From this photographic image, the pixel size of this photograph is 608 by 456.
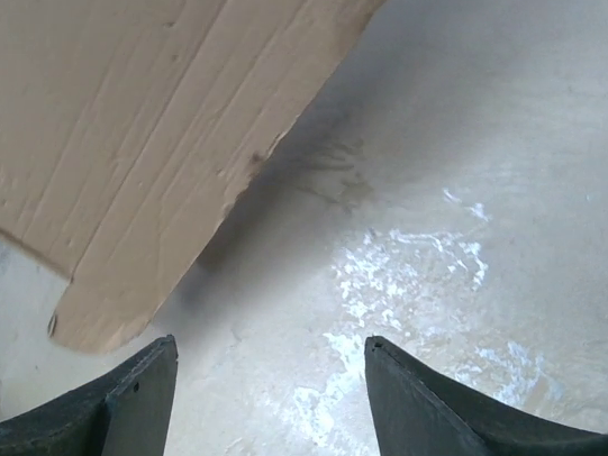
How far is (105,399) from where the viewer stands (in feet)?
0.288

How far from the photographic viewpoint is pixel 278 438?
0.883 feet

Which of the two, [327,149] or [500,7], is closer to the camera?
[500,7]

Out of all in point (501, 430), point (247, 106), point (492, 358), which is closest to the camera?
point (501, 430)

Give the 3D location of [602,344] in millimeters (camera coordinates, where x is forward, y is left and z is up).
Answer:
(187, -113, -44)

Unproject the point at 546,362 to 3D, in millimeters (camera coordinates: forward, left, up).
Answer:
(198, -97, -54)

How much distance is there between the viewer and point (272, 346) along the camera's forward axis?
0.290 metres

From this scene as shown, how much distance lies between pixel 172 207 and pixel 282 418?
0.438ft

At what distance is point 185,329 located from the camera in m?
0.344

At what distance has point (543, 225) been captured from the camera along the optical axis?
212mm

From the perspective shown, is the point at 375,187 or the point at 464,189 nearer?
the point at 464,189

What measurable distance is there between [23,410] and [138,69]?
0.417 meters

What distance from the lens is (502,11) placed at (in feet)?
0.822

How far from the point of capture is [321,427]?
0.254 metres

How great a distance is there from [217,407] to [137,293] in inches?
3.49

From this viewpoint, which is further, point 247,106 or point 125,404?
point 247,106

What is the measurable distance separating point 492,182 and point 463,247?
0.108 ft

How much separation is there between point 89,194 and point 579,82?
25.2 cm

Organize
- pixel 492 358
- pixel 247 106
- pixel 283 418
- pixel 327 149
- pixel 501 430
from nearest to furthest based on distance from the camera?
pixel 501 430 < pixel 492 358 < pixel 247 106 < pixel 283 418 < pixel 327 149

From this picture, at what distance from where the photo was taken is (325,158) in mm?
301

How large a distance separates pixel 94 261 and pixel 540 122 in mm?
251

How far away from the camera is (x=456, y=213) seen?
238mm

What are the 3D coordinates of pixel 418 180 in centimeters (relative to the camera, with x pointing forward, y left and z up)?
(25.6, -5.8, 2.4)
